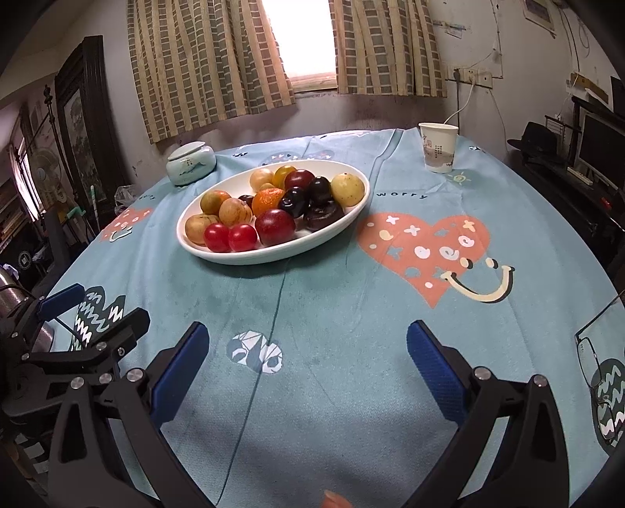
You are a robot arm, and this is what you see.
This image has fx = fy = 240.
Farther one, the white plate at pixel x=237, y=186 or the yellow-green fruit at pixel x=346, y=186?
white plate
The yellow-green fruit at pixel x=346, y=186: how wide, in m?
0.038
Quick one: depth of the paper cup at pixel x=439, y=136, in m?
0.317
